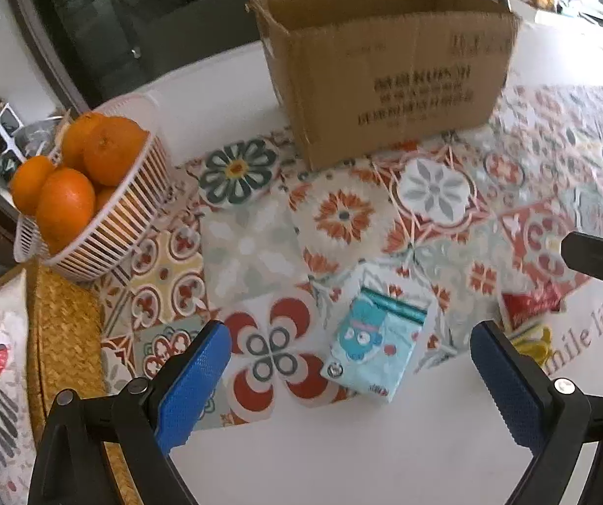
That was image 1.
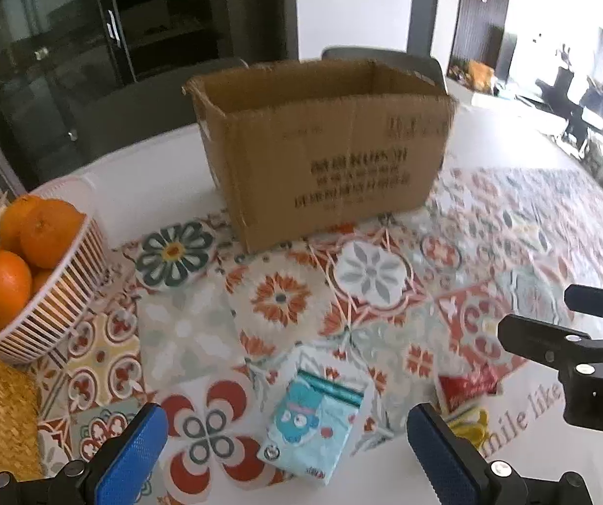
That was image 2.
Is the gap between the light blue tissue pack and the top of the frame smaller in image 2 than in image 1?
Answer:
no
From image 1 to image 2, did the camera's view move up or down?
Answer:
up
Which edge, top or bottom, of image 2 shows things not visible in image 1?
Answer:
top
